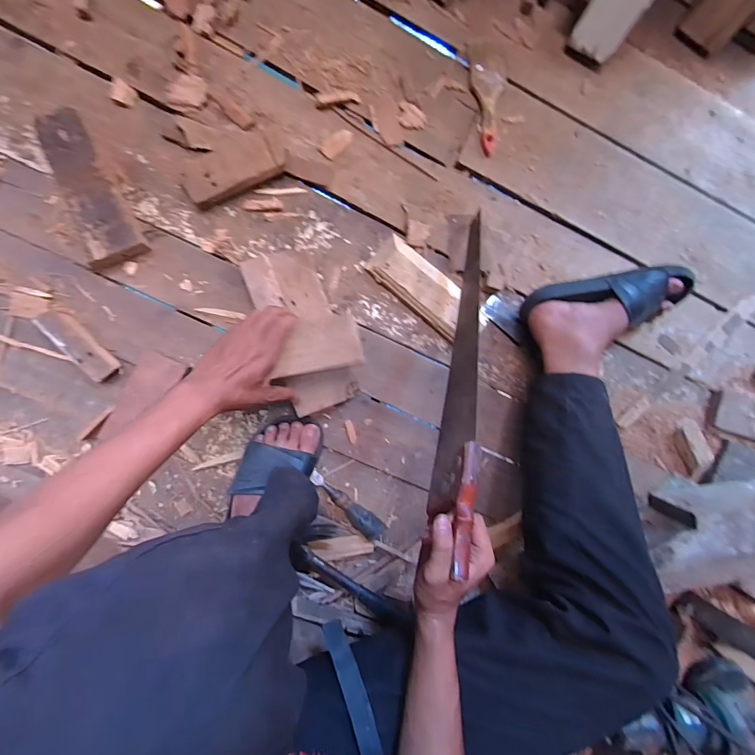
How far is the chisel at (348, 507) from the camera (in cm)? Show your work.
Opposite edges: (310, 478), (384, 537)
True size across the line of sight ~ 16.0 cm
Size in the image = sqrt((384 - 310)**2 + (537 - 478)**2) = 95 px
Focal length ~ 380 px
Distance = focal length * true size / size in the image = 380 * 16.0 / 95 = 64.0 cm
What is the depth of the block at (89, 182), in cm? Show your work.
Opposite edges: (58, 108), (120, 264)
True size across the line of sight ~ 25.2 cm
Size in the image = sqrt((120 - 58)**2 + (264 - 108)**2) = 168 px
Distance = focal length * true size / size in the image = 380 * 25.2 / 168 = 57.0 cm
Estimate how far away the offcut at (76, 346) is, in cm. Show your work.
Opposite edges: (44, 312), (111, 377)
True size across the line of sight ~ 13.9 cm
Size in the image = sqrt((111 - 44)**2 + (377 - 312)**2) = 93 px
Distance = focal length * true size / size in the image = 380 * 13.9 / 93 = 56.8 cm
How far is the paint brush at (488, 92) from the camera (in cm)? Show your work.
Opposite edges: (480, 41), (491, 156)
True size across the line of sight ~ 20.7 cm
Size in the image = sqrt((491 - 480)**2 + (156 - 41)**2) = 116 px
Distance = focal length * true size / size in the image = 380 * 20.7 / 116 = 67.8 cm
